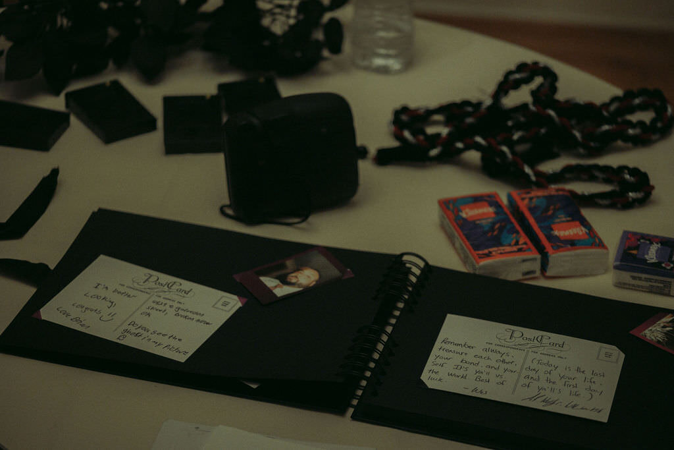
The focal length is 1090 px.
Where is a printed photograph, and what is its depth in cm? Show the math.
Pixel: (292, 275)
Edge pixels: (245, 286), (341, 264)
Size in pixels = √((341 - 245)² + (286 - 264)²) = 98 px
Physical size ≈ 7.6 cm
Depth = focal length × physical size / size in pixels = 1090 × 7.6 / 98 = 84.5 cm
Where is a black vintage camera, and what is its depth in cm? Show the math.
Pixel: (289, 158)
Edge pixels: (221, 209), (352, 120)
Size in pixels = √((352 - 221)² + (209 - 120)²) = 158 px
Physical size ≈ 13.0 cm
Depth = focal length × physical size / size in pixels = 1090 × 13.0 / 158 = 89.7 cm
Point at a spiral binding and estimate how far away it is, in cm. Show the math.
Pixel: (384, 321)
Edge pixels: (353, 404), (416, 254)
Size in pixels = √((416 - 353)² + (404 - 254)²) = 163 px
Physical size ≈ 12.1 cm
Depth = focal length × physical size / size in pixels = 1090 × 12.1 / 163 = 80.9 cm
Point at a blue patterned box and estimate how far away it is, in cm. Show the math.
Pixel: (488, 236)
Edge pixels: (441, 199), (534, 276)
Size in pixels = √((534 - 441)² + (276 - 199)²) = 121 px
Physical size ≈ 9.7 cm
Depth = focal length × physical size / size in pixels = 1090 × 9.7 / 121 = 87.4 cm
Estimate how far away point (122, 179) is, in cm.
97.2
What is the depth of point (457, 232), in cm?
88.4
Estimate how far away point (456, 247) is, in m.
0.893
